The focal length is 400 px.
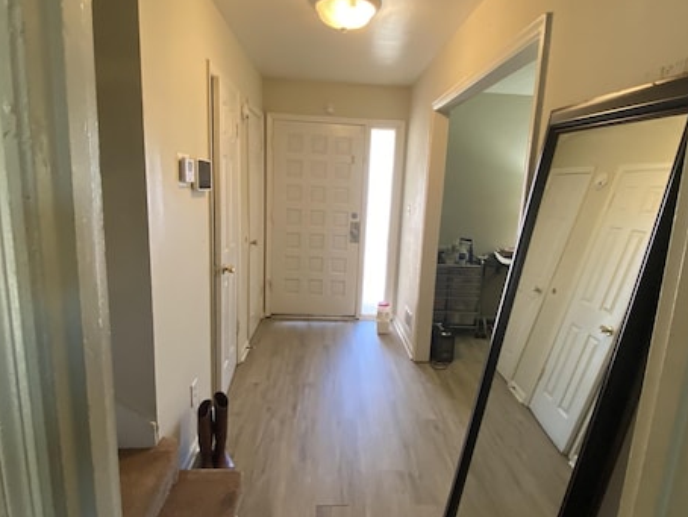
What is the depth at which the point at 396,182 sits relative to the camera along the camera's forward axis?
4.11 m

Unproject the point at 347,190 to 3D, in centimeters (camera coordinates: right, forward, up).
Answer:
(5, 415, 71)

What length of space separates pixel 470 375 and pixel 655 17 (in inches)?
109

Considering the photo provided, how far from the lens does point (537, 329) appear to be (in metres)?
1.37

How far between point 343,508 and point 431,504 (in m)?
0.42

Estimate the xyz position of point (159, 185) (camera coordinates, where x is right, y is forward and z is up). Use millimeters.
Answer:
(-718, 1606, 288)

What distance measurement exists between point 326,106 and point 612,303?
11.3 ft

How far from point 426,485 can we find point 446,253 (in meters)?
2.36

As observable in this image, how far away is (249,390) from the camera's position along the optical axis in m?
2.89

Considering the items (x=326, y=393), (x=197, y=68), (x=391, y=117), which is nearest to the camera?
(x=197, y=68)

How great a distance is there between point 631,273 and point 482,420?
90 cm

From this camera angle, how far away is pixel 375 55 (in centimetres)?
304

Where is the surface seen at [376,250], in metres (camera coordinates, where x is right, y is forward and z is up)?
(0.43, 5.15, 0.10)

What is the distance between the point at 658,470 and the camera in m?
0.50

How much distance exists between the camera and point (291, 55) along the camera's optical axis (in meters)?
3.15

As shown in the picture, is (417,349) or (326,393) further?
(417,349)

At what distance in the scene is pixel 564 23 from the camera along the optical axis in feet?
4.19

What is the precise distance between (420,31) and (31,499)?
2.79 m

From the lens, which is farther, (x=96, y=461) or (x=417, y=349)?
(x=417, y=349)

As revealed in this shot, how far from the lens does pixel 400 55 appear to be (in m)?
3.02

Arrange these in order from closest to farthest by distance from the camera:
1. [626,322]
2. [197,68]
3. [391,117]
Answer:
[626,322] → [197,68] → [391,117]

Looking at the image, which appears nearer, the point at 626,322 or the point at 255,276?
the point at 626,322

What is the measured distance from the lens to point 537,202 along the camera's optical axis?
1.43 meters
